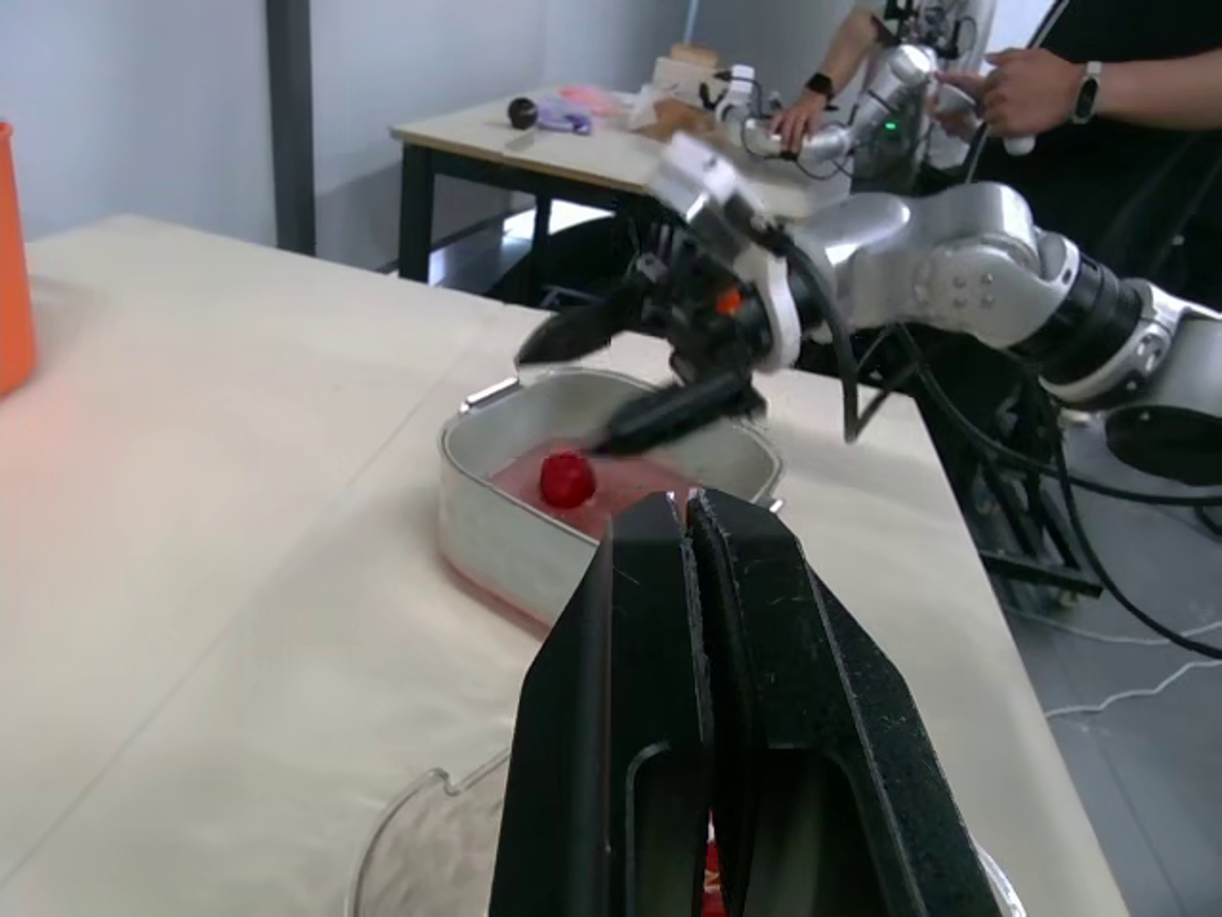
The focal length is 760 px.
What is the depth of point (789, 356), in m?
0.347
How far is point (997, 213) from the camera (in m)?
0.334
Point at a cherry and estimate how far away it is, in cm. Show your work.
Pixel: (566, 476)
Edge pixels: (568, 451), (568, 507)
Apparent size = 507 - 451 = 56 px
Real size ≈ 2.9 cm
Distance = focal length · real size / apparent size = 760 · 2.9 / 56 = 39.4 cm
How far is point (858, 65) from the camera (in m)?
1.358
